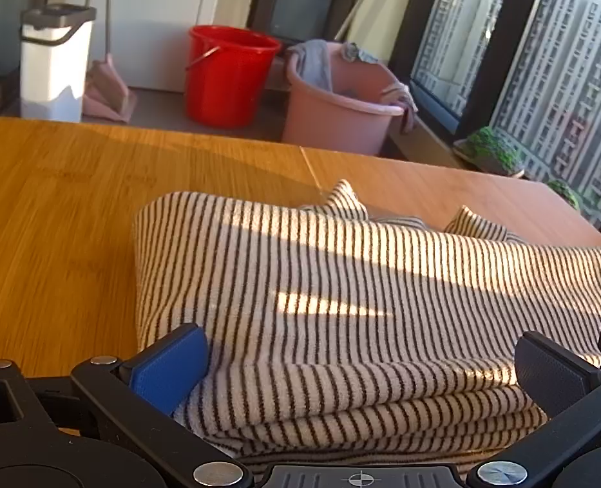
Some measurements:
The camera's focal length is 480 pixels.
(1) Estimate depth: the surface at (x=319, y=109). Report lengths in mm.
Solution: Looks like 1514 millimeters.
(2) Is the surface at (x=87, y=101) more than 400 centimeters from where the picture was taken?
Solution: no
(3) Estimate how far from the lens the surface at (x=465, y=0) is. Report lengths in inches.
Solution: Around 64.8 inches.
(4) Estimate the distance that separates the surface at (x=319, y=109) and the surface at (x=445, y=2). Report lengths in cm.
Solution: My estimate is 85.3 centimeters.
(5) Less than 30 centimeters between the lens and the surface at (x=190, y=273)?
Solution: yes
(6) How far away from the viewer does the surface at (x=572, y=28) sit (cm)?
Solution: Around 107.7 centimeters.
